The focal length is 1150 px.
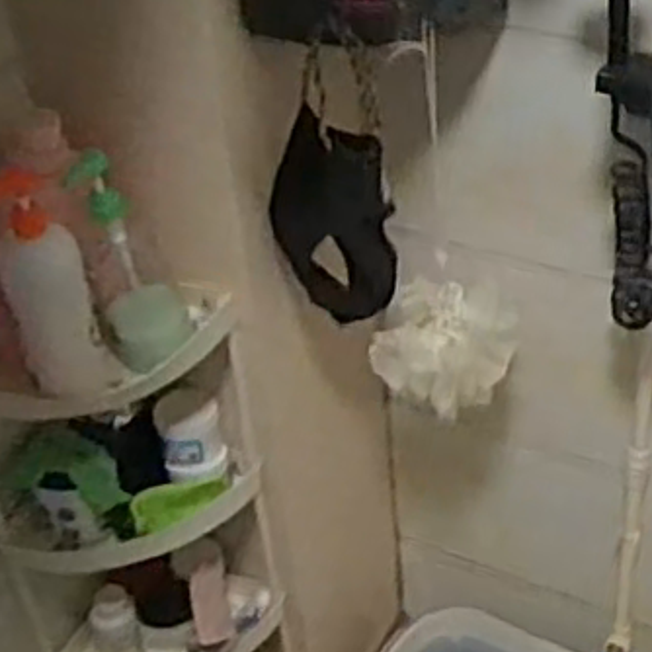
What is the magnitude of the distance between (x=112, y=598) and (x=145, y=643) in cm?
7.9

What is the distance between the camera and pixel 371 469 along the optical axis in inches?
68.48

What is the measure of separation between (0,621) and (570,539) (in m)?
0.772

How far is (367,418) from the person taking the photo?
5.513 feet

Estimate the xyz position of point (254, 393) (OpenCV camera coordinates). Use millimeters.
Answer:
(-85, 82, 1419)

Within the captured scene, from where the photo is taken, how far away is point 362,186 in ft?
4.039

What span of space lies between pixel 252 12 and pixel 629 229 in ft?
1.539

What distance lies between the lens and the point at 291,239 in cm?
129.3

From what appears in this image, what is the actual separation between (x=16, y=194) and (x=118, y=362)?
0.243 metres

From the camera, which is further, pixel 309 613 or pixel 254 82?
pixel 309 613

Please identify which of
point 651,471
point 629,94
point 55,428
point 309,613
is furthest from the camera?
point 309,613

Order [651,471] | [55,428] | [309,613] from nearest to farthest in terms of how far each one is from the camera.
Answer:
[55,428], [651,471], [309,613]

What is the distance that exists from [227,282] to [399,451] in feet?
1.794

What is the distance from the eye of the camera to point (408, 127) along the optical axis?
4.036 feet

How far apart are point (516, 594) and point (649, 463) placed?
15.43 inches

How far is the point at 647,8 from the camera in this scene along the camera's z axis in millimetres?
1076

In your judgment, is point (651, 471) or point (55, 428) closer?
point (55, 428)

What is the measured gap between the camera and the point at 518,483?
1.649m

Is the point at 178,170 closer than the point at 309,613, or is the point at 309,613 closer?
the point at 178,170

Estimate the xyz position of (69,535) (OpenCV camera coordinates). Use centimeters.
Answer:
(-30.7, 25.4, 143.0)

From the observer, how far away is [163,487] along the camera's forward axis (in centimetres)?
142.3

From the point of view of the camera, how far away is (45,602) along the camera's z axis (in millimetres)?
1498

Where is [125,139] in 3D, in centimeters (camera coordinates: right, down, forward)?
(-19.8, -18.7, 118.7)
